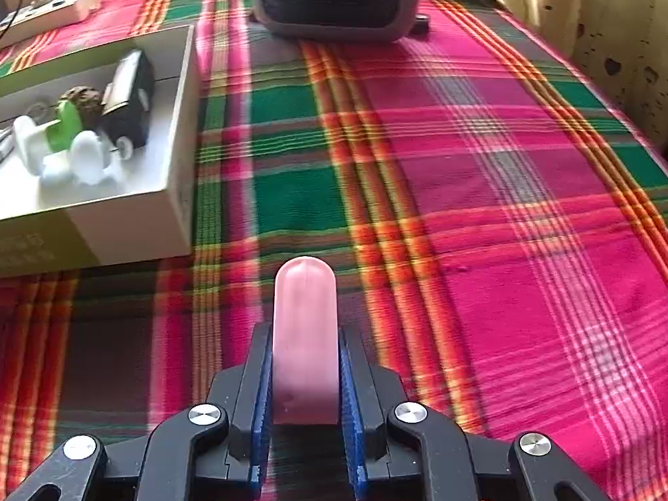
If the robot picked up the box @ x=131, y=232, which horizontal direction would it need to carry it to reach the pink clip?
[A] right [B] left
A
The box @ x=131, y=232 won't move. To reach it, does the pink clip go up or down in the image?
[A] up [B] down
A
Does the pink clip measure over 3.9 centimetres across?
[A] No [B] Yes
A
